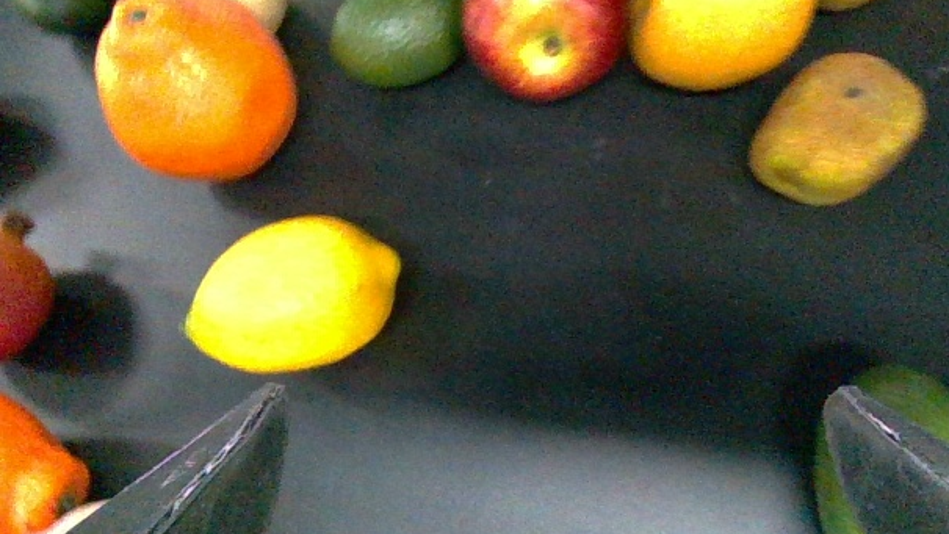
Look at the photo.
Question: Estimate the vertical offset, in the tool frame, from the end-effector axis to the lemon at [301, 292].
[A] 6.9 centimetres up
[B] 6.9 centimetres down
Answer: [B]

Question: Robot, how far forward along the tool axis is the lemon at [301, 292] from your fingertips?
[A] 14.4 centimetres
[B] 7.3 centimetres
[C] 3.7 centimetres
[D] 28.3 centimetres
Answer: [A]

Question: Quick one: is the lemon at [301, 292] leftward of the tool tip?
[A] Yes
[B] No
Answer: [A]

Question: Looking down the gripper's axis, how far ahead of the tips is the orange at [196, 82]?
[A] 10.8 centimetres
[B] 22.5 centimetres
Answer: [B]

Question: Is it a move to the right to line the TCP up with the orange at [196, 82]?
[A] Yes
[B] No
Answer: [B]

